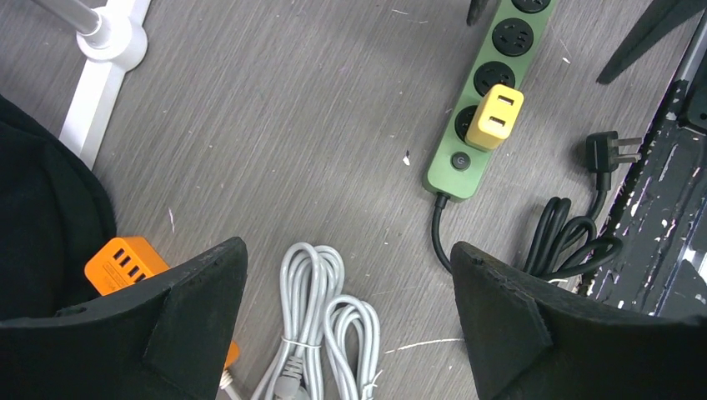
Q1. State the lateral offset of the orange charger with respect to the gripper tips. In cm, please.
A1. 20.7 centimetres to the left

Q2. State the lateral offset of the yellow plug with respect to the gripper tips. In cm, please.
A2. 11.3 centimetres to the right

Q3. State the lateral offset of the green power strip with respect to the gripper tips. In cm, please.
A3. 9.7 centimetres to the right

Q4. remaining fingertip advance to the yellow plug? In cm, please.
A4. 14.7 centimetres

Q5. how far ahead along the gripper direction is the orange charger
In cm, please.
A5. 8.7 centimetres

Q6. Along the gripper's pointing direction, would the green power strip lie beyond a 20 centimetres advance?
A6. No

